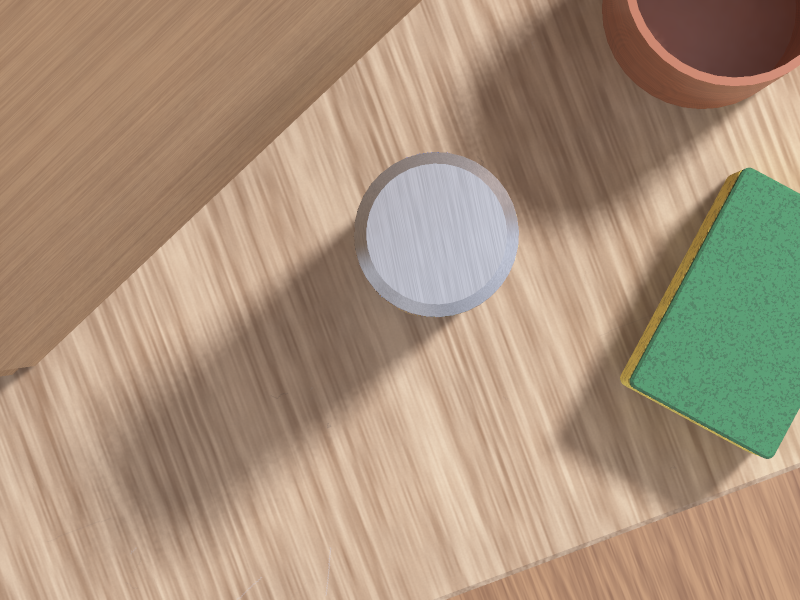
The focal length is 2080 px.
Input: Estimate depth: the sponge at (731,320). A rough figure will do.
Output: Approx. 76cm
Input: the depth at point (194,140)? A rough figure will do.
Output: Approx. 64cm
Input: i need the depth for the can at (436,234)
A rough figure will do.
Output: Approx. 66cm
Input: Depth estimate for point (778,424), please. A rough figure will do.
Output: Approx. 76cm
Input: depth check: point (264,414) vs point (396,296), which is farther
Output: Point (264,414)
